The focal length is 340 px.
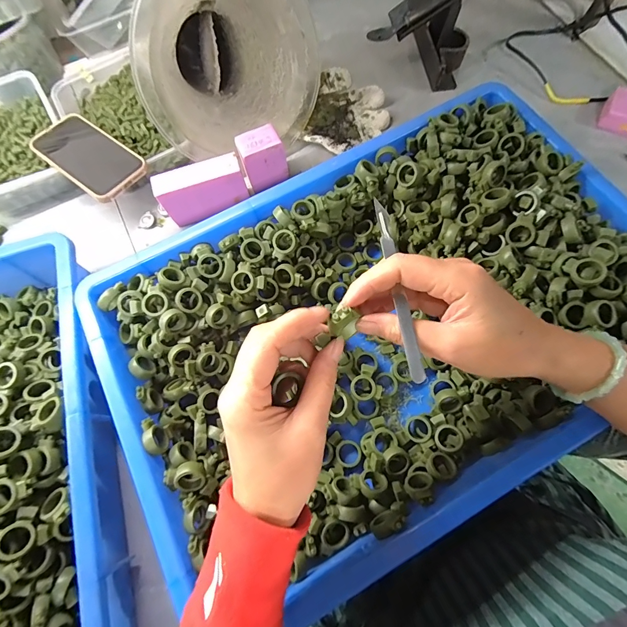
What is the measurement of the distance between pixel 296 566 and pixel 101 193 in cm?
45.6

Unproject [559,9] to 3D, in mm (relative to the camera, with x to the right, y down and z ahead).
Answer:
(418, -516, 576)

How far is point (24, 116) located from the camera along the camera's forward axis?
1.609 feet

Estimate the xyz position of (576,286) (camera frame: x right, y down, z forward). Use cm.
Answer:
(25.6, -2.6, 33.1)

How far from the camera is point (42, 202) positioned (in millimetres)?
486

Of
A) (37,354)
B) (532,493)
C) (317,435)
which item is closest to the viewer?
(317,435)

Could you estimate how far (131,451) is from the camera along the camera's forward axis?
0.306m

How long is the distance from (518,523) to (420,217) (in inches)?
13.24

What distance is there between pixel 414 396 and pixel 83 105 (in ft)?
2.129

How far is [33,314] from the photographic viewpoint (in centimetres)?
40.8

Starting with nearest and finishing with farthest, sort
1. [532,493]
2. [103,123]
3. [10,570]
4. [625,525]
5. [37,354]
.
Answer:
[10,570] < [37,354] < [532,493] < [103,123] < [625,525]

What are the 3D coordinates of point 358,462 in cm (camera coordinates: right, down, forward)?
(4.6, 15.4, 34.9)

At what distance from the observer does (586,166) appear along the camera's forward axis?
37.2 centimetres

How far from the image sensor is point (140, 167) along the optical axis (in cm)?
43.8

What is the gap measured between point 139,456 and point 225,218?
0.846 feet

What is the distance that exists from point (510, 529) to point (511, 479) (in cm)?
9.8

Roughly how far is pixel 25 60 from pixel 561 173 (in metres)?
0.754

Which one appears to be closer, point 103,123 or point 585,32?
point 103,123

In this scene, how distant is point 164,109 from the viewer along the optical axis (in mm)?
401

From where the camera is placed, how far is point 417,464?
1.091 ft

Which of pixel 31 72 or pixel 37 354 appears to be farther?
pixel 31 72

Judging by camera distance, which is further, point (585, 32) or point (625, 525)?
point (625, 525)

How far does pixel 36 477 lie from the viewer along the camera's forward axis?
1.025ft
